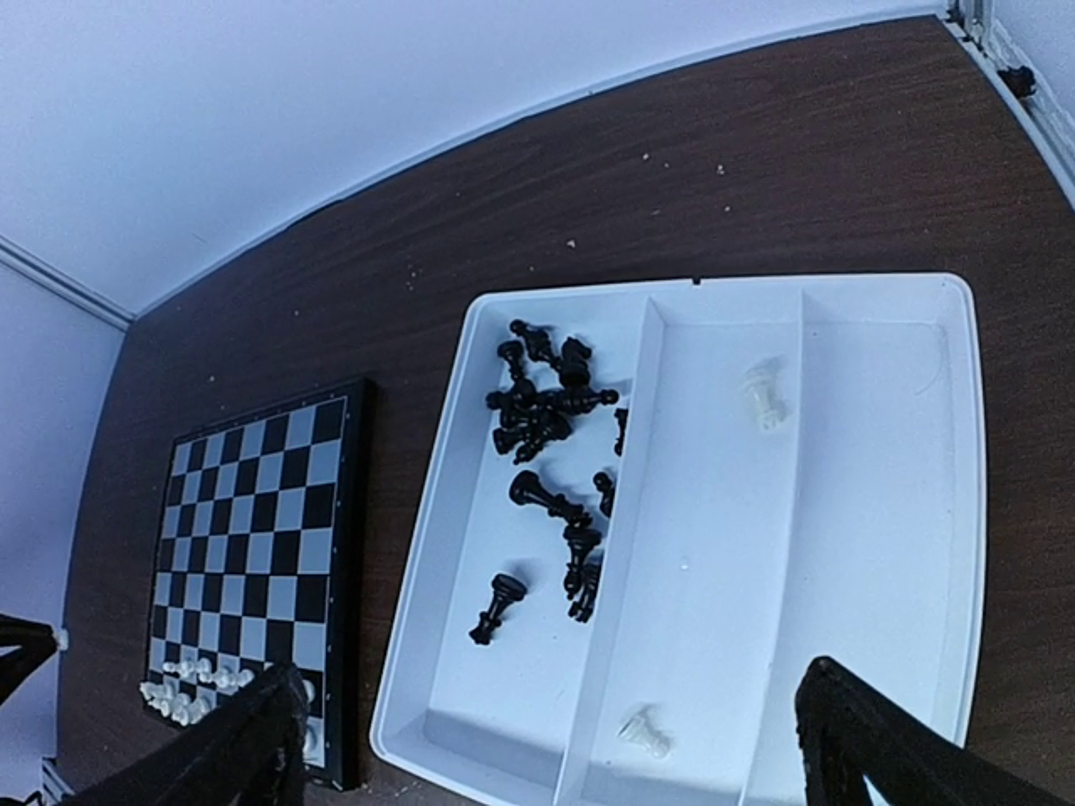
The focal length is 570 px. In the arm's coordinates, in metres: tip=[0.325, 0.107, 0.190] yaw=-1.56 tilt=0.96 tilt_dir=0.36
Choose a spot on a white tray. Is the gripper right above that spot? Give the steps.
White tray: at (941, 504)
Going straight down, the gripper lands at: (725, 669)
Error right in the image ≈ 0.111 m
Error up in the image ≈ 0.059 m
Image right, in the arm's axes = (cos(yaw), sin(yaw)) = (cos(-1.56), sin(-1.56)) = (0.011, -1.000)
Image up, in the arm's axes = (-sin(yaw), cos(yaw)) = (1.000, 0.011)
Move = error right · image right + error up · image up = 0.111 · (0.011, -1.000) + 0.059 · (1.000, 0.011) = (0.060, -0.110) m
New position = tip + move = (0.325, 0.107) + (0.060, -0.110) = (0.385, -0.003) m
Length of the move = √(0.060² + (-0.110)²) = 0.125 m
Lined up (within 0.02 m)? 0.125 ≥ 0.02, so no
